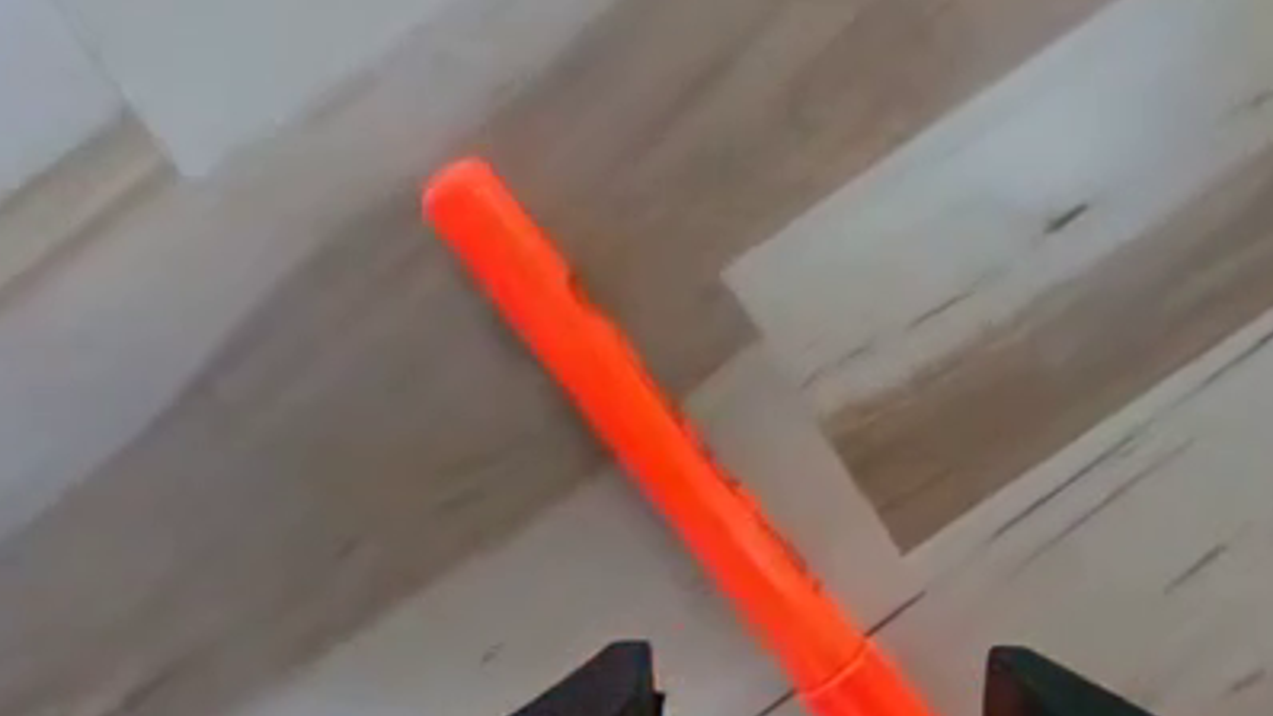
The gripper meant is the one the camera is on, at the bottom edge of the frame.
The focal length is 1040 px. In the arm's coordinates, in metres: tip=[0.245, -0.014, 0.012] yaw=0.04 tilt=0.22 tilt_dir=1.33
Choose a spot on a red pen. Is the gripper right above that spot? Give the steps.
Red pen: at (676, 477)
Where the gripper would land: (820, 659)
Error right in the picture: about -0.017 m
Error up in the picture: about 0.023 m
Picture right, in the arm's axes = (cos(yaw), sin(yaw)) = (cos(0.04), sin(0.04)) = (0.999, 0.040)
Picture up, in the arm's axes = (-sin(yaw), cos(yaw)) = (-0.040, 0.999)
Move = error right * picture right + error up * picture up = -0.017 * (0.999, 0.040) + 0.023 * (-0.040, 0.999) = (-0.018, 0.022) m
New position = tip + move = (0.245, -0.014) + (-0.018, 0.022) = (0.227, 0.008) m
Length of the move = sqrt((-0.018)^2 + 0.022^2) = 0.028 m
Lined up (within 0.02 m)? 0.028 >= 0.02, so no
